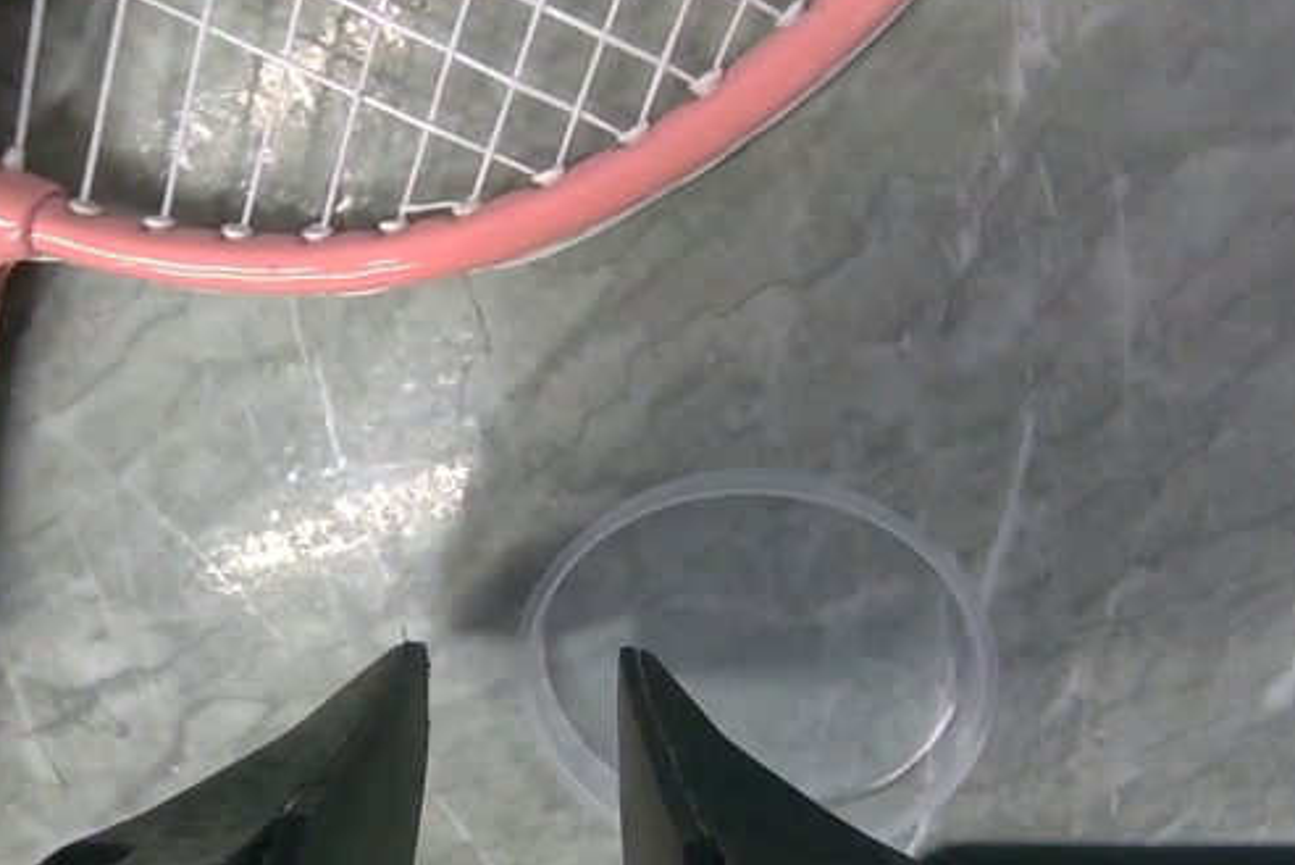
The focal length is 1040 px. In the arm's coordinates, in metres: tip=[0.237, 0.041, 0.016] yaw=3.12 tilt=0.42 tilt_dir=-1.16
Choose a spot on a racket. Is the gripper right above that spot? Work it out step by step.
Racket: pixel (248, 106)
Where the gripper would land: (533, 641)
Offset right in the image ≈ -0.032 m
Offset up in the image ≈ 0.075 m
Image right, in the arm's axes = (cos(yaw), sin(yaw)) = (cos(3.12), sin(3.12)) = (-1.000, 0.022)
Image up, in the arm's axes = (-sin(yaw), cos(yaw)) = (-0.022, -1.000)
Move = offset right × image right + offset up × image up = -0.032 × (-1.000, 0.022) + 0.075 × (-0.022, -1.000) = (0.030, -0.076) m
Target = tip + move = (0.237, 0.041) + (0.030, -0.076) = (0.267, -0.035) m
Distance to move = √(0.030² + (-0.076)²) = 0.082 m
Lined up (within 0.02 m)? 0.082 ≥ 0.02, so no
